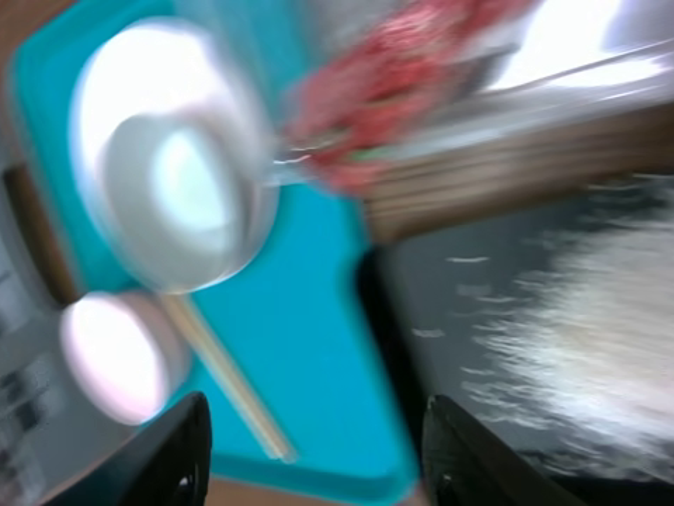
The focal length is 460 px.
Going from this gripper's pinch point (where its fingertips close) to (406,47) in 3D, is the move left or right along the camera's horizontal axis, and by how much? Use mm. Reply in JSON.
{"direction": "right", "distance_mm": 32}

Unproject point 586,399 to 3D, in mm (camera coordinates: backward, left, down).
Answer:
(-261, -139, 82)

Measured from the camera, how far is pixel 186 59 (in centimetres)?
29.8

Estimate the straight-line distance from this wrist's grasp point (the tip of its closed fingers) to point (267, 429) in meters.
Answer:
0.320

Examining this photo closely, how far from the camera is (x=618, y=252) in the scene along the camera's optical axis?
231mm

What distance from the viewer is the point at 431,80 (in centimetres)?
17.4

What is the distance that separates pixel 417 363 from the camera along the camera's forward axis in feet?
0.995

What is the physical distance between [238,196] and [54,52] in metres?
0.228

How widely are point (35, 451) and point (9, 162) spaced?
28.9 centimetres

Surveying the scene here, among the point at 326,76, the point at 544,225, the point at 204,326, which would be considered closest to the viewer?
the point at 326,76

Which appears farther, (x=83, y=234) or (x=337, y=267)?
(x=83, y=234)

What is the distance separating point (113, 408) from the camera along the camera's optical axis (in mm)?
397

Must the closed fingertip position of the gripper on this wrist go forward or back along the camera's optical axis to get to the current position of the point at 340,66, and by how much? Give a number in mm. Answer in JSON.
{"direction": "forward", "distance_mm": 89}

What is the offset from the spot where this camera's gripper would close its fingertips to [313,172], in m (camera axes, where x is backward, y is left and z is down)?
(-0.069, 0.004, -0.063)

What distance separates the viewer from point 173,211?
35.6 cm

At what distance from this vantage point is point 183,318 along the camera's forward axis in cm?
38.9

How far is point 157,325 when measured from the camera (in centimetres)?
38.0

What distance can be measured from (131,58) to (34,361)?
31.9cm

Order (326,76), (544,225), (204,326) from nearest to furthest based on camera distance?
1. (326,76)
2. (544,225)
3. (204,326)

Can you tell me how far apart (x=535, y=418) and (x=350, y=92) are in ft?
0.727

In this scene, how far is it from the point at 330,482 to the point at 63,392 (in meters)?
0.295

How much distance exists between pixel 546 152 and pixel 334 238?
134 mm

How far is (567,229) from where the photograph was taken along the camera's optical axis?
0.238 m

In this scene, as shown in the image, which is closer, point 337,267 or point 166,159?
point 337,267

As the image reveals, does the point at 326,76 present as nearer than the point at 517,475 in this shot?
No

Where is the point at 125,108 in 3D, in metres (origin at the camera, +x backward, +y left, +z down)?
(-0.343, 0.163, -0.111)

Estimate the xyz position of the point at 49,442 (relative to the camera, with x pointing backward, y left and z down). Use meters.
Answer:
(-0.441, 0.288, 0.190)
